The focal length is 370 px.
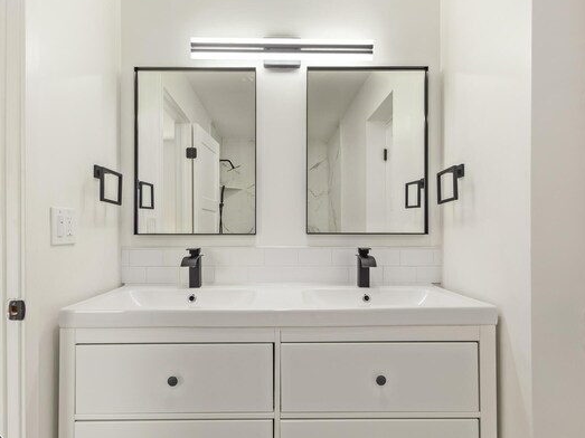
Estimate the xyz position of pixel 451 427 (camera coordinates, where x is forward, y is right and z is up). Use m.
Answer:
(1.22, 0.52, -0.69)

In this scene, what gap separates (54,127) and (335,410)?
4.35ft

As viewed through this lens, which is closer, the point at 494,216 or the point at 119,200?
the point at 494,216

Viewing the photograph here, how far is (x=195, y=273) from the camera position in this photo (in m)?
1.67

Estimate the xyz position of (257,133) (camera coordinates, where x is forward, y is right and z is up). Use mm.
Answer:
(1816, -172, 421)

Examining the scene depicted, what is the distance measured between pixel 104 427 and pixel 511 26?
6.09 ft

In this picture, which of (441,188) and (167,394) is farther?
(441,188)

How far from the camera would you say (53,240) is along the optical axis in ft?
3.95

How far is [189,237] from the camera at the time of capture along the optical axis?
1.80 m

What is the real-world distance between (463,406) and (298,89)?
4.90 ft

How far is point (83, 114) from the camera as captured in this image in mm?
1423

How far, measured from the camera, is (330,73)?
1814 millimetres

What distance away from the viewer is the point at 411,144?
182 centimetres

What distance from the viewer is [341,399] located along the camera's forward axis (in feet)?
3.97

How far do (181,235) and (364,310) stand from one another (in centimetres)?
99

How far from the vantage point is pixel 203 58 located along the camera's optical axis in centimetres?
179

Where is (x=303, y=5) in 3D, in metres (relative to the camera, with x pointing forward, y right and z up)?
(1.82, 0.05, 1.05)

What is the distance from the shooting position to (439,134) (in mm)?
1837

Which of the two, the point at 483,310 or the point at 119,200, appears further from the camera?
the point at 119,200

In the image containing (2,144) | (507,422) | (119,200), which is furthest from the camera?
(119,200)

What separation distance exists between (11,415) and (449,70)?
2.11 metres

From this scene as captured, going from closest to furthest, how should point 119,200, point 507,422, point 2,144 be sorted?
point 2,144 → point 507,422 → point 119,200

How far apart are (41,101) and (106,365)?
0.87m
